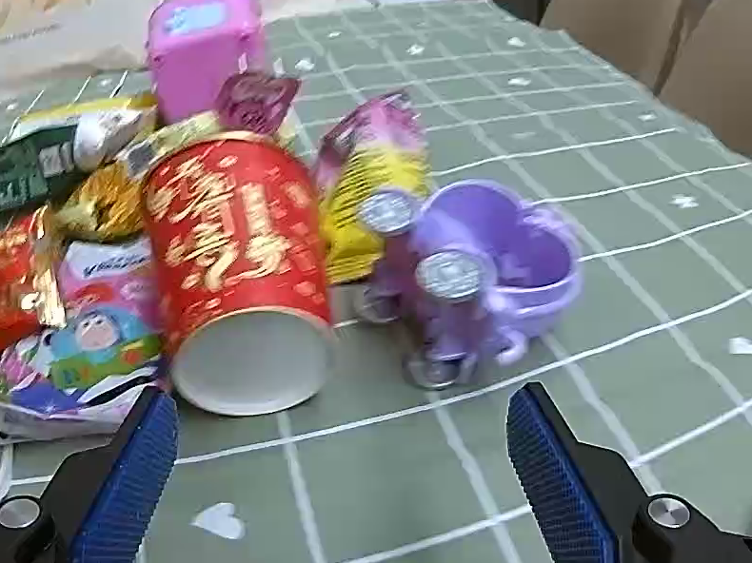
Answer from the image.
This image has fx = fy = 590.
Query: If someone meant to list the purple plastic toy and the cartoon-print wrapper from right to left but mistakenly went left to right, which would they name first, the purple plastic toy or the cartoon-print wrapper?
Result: the cartoon-print wrapper
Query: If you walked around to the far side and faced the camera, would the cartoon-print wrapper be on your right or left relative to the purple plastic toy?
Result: right
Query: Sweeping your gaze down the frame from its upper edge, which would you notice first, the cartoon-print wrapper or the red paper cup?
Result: the red paper cup
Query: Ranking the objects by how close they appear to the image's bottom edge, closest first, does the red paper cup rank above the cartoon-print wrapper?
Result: no
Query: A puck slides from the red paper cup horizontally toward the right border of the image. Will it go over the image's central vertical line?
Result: yes
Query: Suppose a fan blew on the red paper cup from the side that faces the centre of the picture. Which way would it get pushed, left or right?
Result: left
